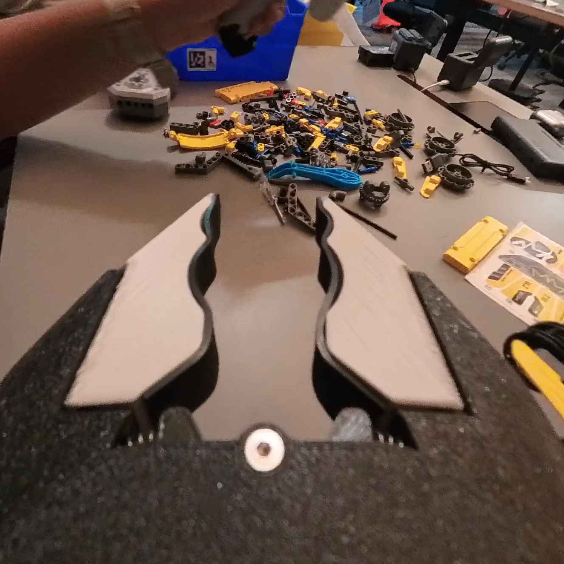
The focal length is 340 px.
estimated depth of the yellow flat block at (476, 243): 30.9 centimetres
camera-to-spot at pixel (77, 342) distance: 7.5 centimetres
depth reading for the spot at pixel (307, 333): 23.6 centimetres
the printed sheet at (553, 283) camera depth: 30.4 centimetres
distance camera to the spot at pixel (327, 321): 8.1 centimetres
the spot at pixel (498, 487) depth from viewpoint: 5.8 centimetres
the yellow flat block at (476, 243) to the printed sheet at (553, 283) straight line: 6.9 centimetres
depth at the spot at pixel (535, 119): 51.0 centimetres
